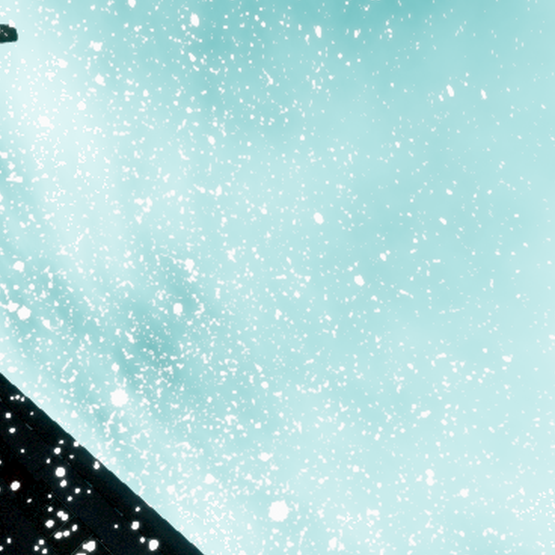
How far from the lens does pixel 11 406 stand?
1165 inches

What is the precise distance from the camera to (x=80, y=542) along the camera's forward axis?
23218mm

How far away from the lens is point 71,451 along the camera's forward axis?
26.8 meters

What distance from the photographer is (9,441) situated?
27824mm

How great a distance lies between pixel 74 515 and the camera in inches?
955

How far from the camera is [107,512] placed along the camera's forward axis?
79.4 ft

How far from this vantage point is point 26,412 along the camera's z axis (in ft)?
95.7

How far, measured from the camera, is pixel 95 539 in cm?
2330

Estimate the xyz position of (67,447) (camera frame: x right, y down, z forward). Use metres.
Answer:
(-11.07, 8.86, 27.07)

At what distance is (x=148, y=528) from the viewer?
23.2 meters
